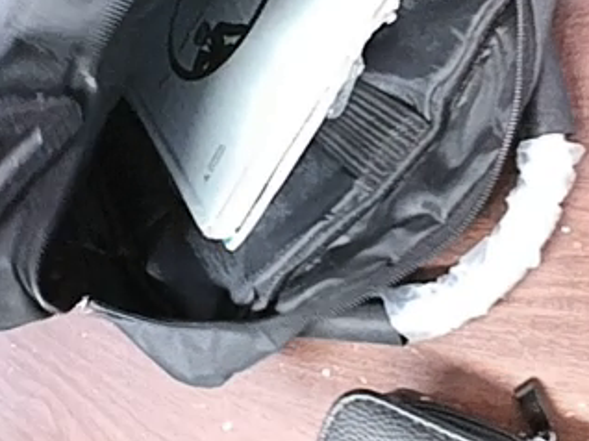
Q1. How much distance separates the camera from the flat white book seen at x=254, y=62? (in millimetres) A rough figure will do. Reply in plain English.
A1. Around 261 millimeters.

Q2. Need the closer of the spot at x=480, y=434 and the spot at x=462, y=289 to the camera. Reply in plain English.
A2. The spot at x=480, y=434 is closer.

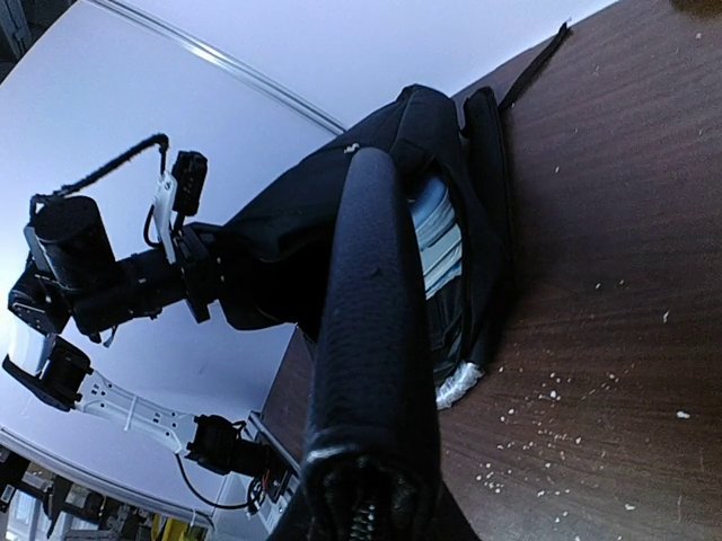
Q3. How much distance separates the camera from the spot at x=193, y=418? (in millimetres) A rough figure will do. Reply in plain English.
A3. Around 537 millimeters.

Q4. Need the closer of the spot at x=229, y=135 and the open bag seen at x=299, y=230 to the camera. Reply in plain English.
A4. The open bag seen at x=299, y=230 is closer.

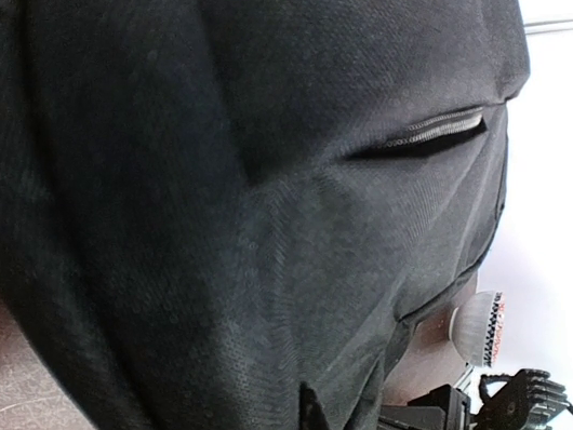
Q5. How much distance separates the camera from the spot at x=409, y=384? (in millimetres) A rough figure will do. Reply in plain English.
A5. Around 393 millimeters.

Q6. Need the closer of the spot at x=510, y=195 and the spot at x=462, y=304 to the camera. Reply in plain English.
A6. The spot at x=462, y=304 is closer.

